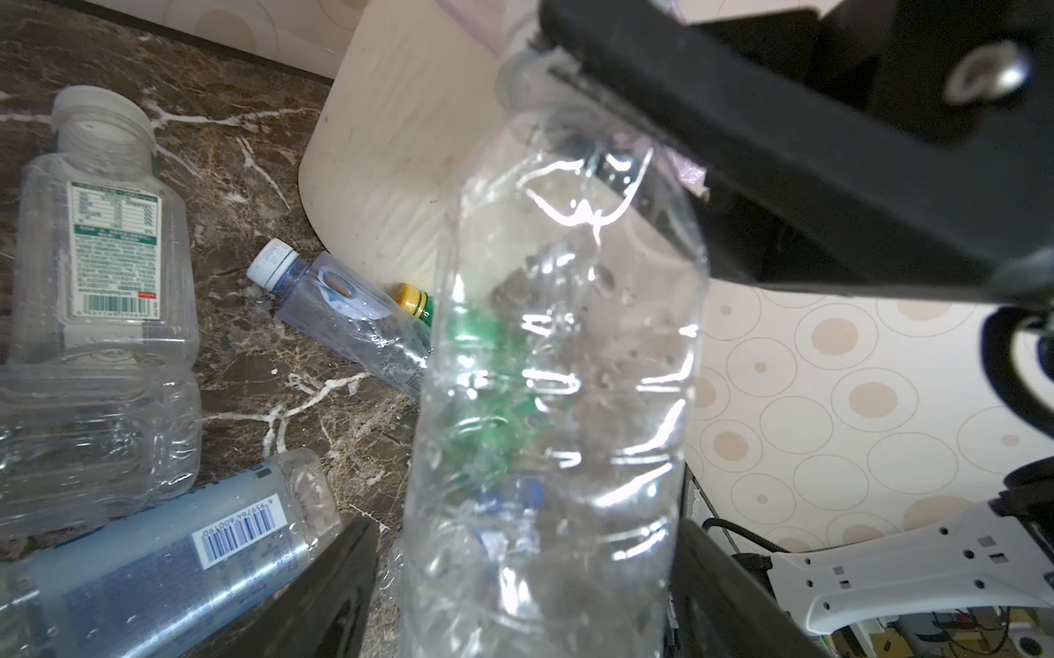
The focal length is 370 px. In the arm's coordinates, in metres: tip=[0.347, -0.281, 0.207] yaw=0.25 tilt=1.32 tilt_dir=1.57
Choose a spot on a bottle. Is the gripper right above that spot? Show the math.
Bottle: at (331, 305)
Where the gripper would land: (259, 624)
Gap right in the picture ≈ -0.040 m, after correcting for the viewing angle (in raw pixels, the point is right of the landing spot)
Gap up in the picture ≈ 0.163 m
Picture right, in the arm's axes = (cos(yaw), sin(yaw)) = (cos(0.25), sin(0.25)) = (0.969, 0.247)
Picture up, in the arm's axes = (-sin(yaw), cos(yaw)) = (-0.247, 0.969)
Move = gap right * picture right + gap up * picture up = -0.040 * (0.969, 0.247) + 0.163 * (-0.247, 0.969) = (-0.079, 0.148) m
New position = tip + move = (0.347, -0.281) + (-0.079, 0.148) = (0.268, -0.133) m
Length of the move = sqrt((-0.079)^2 + 0.148^2) = 0.168 m
Lined up (within 0.02 m)? 0.168 >= 0.02, so no
